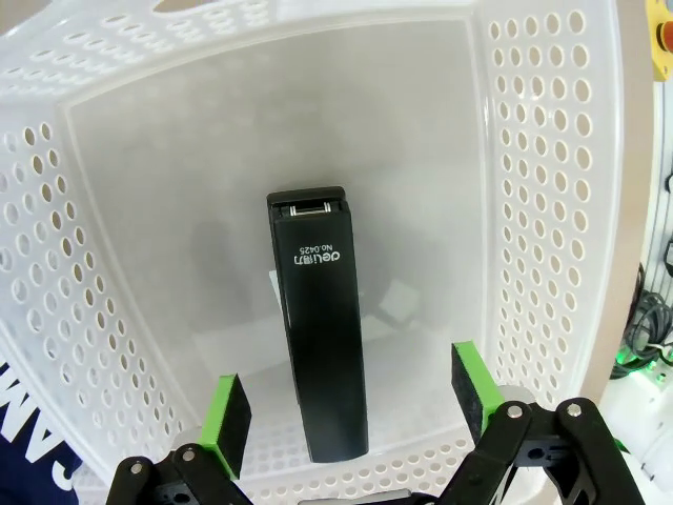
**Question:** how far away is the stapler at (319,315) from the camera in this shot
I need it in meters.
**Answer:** about 0.136 m

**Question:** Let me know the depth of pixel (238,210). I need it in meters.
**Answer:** about 0.159 m

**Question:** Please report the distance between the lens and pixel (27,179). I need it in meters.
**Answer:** about 0.106 m

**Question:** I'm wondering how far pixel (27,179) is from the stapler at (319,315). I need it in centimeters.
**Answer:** about 12.3 cm

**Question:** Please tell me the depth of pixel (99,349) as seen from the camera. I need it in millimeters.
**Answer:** about 138 mm

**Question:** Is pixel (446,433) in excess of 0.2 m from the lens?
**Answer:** yes

